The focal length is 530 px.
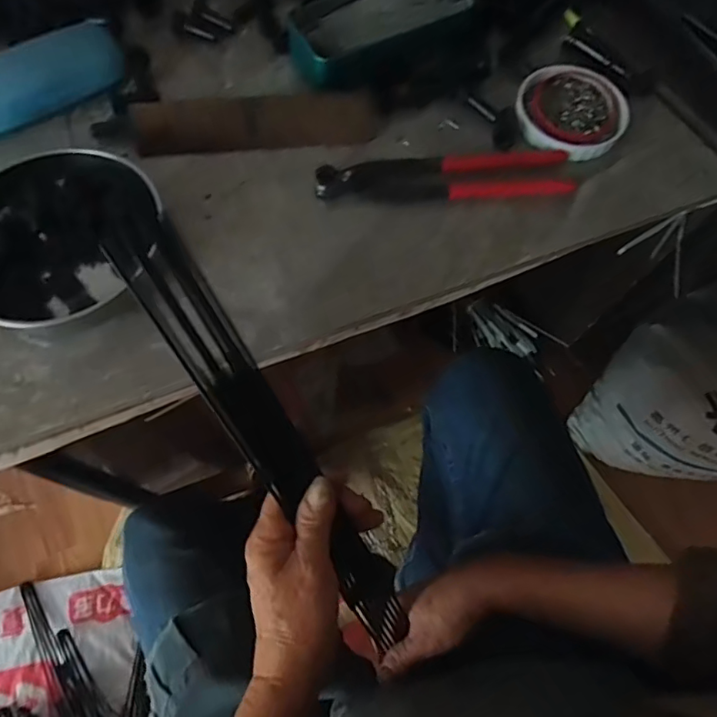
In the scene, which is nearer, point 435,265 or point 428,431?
point 435,265

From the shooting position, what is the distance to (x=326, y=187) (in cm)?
40.1

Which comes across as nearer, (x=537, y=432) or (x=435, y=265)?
(x=435, y=265)

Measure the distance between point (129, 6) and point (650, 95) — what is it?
0.473 m

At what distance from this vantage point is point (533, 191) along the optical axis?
1.378 feet

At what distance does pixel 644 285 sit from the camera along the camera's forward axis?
91.1 centimetres

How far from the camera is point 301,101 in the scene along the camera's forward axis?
0.416 m

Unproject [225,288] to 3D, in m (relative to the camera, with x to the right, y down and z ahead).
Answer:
(-0.093, -0.050, 0.375)

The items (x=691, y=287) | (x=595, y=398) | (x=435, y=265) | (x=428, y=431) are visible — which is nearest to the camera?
(x=435, y=265)

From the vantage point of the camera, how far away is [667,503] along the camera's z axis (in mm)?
1214

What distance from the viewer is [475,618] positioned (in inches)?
16.33

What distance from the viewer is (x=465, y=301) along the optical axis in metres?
1.258

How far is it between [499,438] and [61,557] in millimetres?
932

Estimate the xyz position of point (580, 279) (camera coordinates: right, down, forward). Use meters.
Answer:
(0.412, -0.146, 0.990)

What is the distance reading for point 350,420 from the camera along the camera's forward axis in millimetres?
1095

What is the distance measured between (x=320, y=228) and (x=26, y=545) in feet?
3.259

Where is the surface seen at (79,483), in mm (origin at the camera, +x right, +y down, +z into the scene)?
(-325, 146, 621)

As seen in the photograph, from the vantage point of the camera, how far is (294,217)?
1.318 ft

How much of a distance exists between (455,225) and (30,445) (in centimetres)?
33.1

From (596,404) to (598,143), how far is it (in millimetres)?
773

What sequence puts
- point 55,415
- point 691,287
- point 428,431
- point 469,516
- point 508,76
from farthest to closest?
point 691,287 > point 428,431 > point 469,516 > point 508,76 > point 55,415

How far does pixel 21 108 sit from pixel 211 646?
478mm
